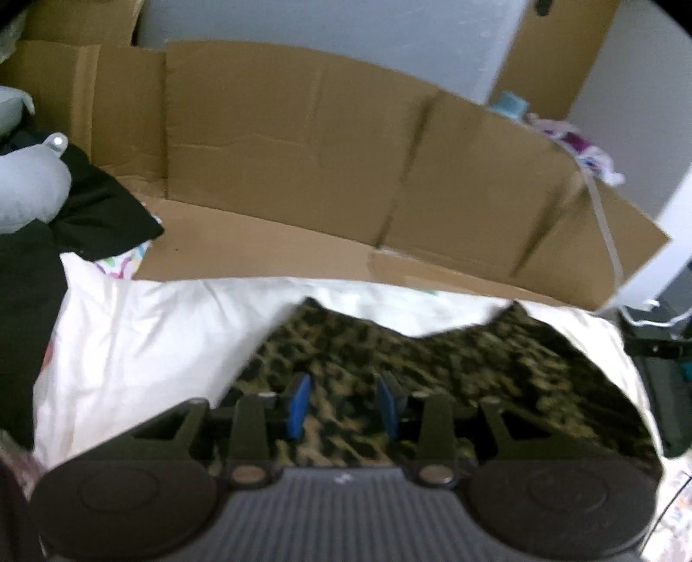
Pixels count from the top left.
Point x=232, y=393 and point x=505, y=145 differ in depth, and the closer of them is point x=232, y=393.
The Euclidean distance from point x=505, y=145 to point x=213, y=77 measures 32.6 cm.
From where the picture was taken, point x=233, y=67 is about 26.2 cm away.
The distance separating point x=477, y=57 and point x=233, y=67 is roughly 27.0 cm.
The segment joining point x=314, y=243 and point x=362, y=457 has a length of 27.0 cm.
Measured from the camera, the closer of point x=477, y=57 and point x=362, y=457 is point x=362, y=457.
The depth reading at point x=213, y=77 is 26.8 cm.
